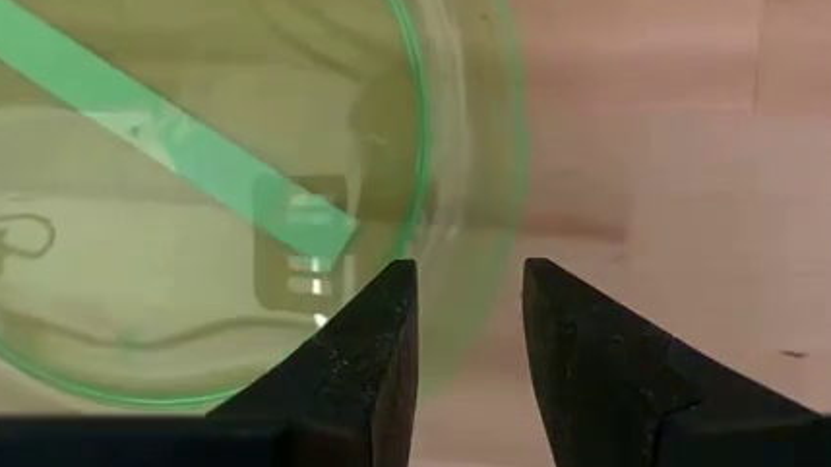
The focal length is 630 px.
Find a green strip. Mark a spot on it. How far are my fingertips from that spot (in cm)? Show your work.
Where the fingertips would meet: pixel (479, 280), depth ≈ 10.9 cm
Green strip: pixel (66, 70), depth ≈ 13.3 cm
Ahead = object depth − fingertip depth = 13.3 − 10.9 = 2.4 cm
Right of the fingertips ≈ -8.5 cm
Down from the fingertips ≈ -4.0 cm
Distance = √(ahead² + right² + down²) = √(2.4² + (-8.5)² + (-4.0)²) = 9.7 cm
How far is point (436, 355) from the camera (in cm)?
13.2
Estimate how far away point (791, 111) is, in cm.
12.1
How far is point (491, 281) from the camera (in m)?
0.128
